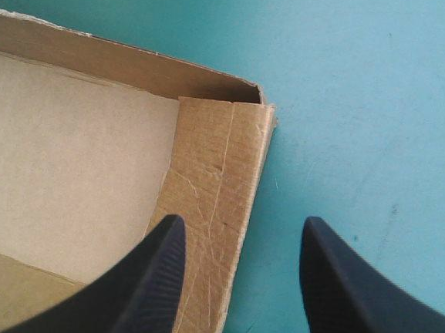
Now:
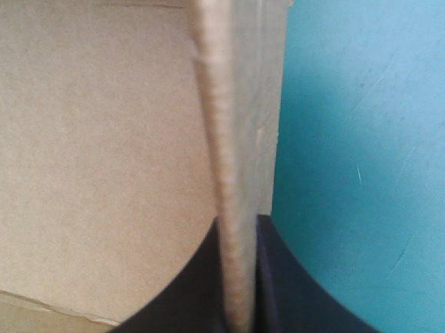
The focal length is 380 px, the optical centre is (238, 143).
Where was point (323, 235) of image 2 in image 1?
[251, 234]
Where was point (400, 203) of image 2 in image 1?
[307, 204]
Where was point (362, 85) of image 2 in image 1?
[276, 116]
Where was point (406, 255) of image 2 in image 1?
hidden
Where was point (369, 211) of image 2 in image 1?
[284, 212]
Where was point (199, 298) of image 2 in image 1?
on the gripper
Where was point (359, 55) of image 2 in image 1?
[274, 94]
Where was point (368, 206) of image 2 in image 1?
[284, 208]
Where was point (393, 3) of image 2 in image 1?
[296, 59]
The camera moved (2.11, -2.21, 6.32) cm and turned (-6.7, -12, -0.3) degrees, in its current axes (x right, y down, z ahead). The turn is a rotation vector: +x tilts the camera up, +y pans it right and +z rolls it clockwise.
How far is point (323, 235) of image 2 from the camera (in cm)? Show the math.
Match in image 1: (251, 234)
Lens distortion: small
Without the rotation = (251, 234) rotated by (6.7, 12, 0.3) degrees = (331, 190)
Parallax in y = 190 - 235 = -45 px
Pixels from centre = 190 - 143 = 47 px
Depth = (focal length × move down - pixels from centre × move ahead) / parallax = (380 × (-2.21) - 47 × 6.32) / (-45) = (-839.8 - 297.04) / (-45) = -1136.84 / (-45) = 25.3 cm
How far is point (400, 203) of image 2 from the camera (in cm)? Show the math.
Match in image 1: (307, 204)
Lens distortion: small
Without the rotation = (307, 204) rotated by (6.7, 12, 0.3) degrees = (392, 162)
Parallax in y = 162 - 203 = -41 px
Pixels from centre = 162 - 143 = 19 px
Depth = (focal length × move down - pixels from centre × move ahead) / parallax = (380 × (-2.21) - 19 × 6.32) / (-41) = (-839.8 - 120.08) / (-41) = -959.88 / (-41) = 23.4 cm
